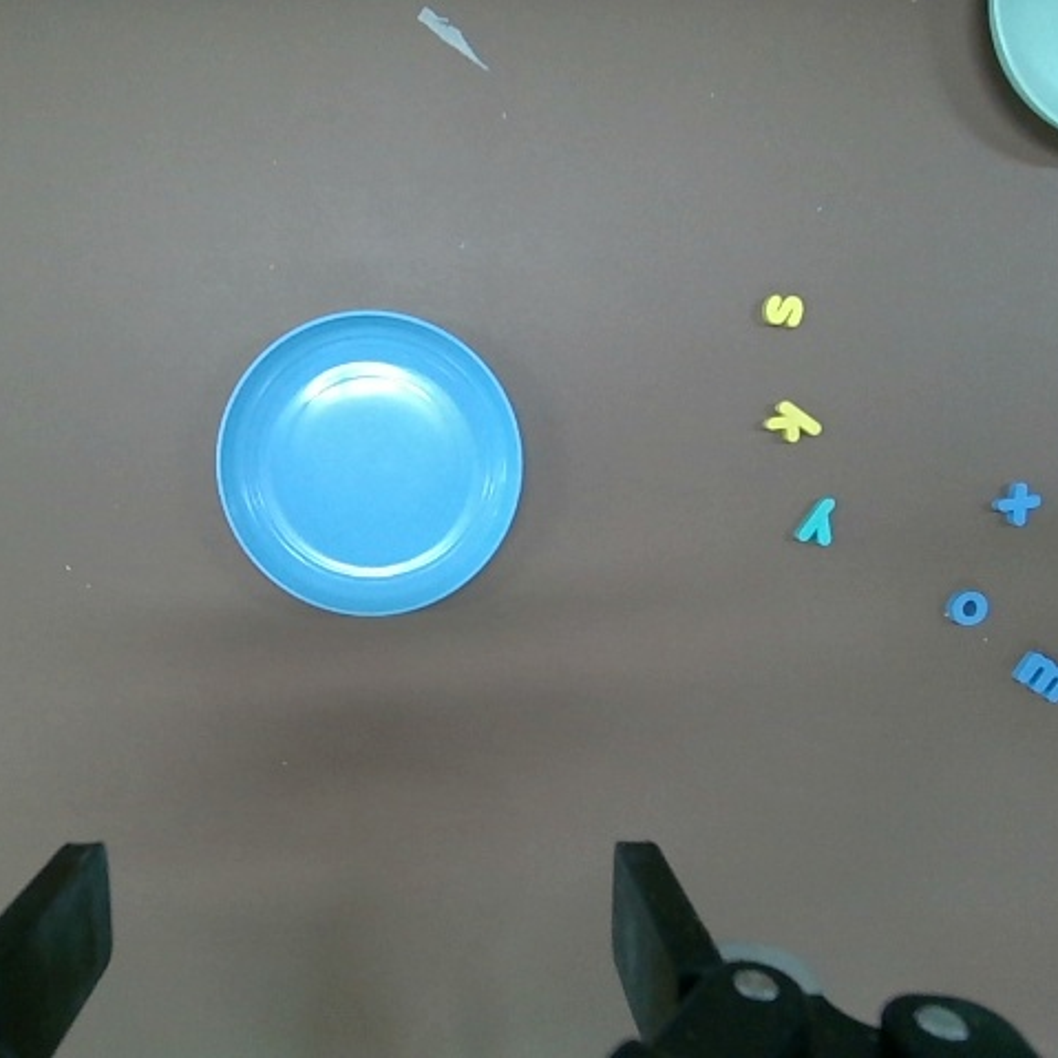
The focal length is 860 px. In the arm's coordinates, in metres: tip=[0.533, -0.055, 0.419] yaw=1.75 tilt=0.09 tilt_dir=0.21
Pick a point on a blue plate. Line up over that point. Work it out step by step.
Blue plate: at (372, 462)
Spot straight below the gripper: (400, 520)
Offset right in the picture ≈ -0.018 m
Offset up in the picture ≈ 0.039 m
Picture right, in the arm's axes = (cos(yaw), sin(yaw)) = (cos(1.75), sin(1.75)) = (-0.178, 0.984)
Picture up, in the arm's axes = (-sin(yaw), cos(yaw)) = (-0.984, -0.178)
Move = offset right × picture right + offset up × picture up = -0.018 × (-0.178, 0.984) + 0.039 × (-0.984, -0.178) = (-0.035, -0.025) m
Target = tip + move = (0.533, -0.055) + (-0.035, -0.025) = (0.498, -0.080) m
Length of the move = √((-0.035)² + (-0.025)²) = 0.043 m
Lined up to begin with (within 0.02 m)? 0.043 ≥ 0.02, so no
